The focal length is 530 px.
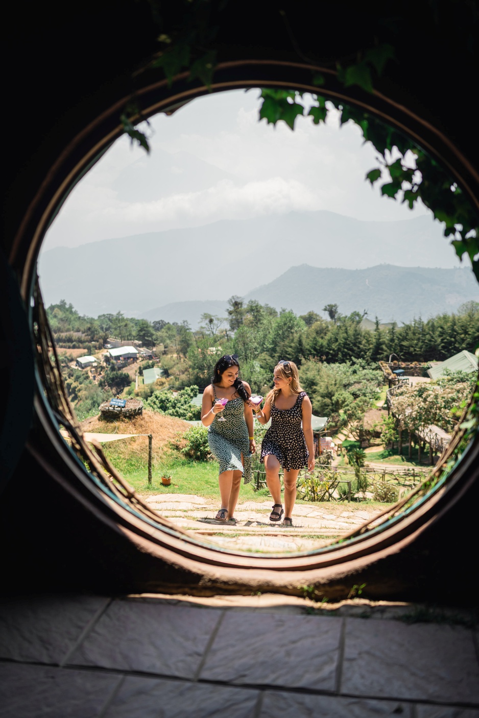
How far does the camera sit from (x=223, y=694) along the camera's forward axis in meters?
1.53

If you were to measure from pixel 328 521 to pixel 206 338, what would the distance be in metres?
58.7

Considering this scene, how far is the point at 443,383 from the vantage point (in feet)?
72.3

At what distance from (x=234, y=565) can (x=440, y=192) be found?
5.91ft

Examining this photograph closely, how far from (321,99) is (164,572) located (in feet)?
6.71

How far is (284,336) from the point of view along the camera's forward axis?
6438 centimetres

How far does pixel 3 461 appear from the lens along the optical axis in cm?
163

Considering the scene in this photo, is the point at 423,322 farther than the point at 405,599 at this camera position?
Yes

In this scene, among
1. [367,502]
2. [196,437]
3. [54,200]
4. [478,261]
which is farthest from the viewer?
[196,437]

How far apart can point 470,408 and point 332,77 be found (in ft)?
4.50

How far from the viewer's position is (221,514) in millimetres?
3973

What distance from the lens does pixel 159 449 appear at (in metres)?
13.9

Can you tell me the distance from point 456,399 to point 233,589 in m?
15.0

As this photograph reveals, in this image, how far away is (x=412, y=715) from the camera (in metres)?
1.44

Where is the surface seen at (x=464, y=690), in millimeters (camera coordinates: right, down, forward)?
(646, 952, 1522)

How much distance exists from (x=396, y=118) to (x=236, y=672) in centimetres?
188

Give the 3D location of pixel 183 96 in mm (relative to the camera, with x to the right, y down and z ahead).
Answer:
(-202, -940, 1901)

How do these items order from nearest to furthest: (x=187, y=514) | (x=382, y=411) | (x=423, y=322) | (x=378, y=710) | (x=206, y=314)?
(x=378, y=710), (x=187, y=514), (x=382, y=411), (x=423, y=322), (x=206, y=314)

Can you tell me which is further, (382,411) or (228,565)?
(382,411)

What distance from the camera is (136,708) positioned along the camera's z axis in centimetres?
148

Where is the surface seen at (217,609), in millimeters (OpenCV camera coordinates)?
(-82, 927, 1963)

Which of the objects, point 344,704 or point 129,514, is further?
point 129,514

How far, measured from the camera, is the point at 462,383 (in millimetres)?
17031
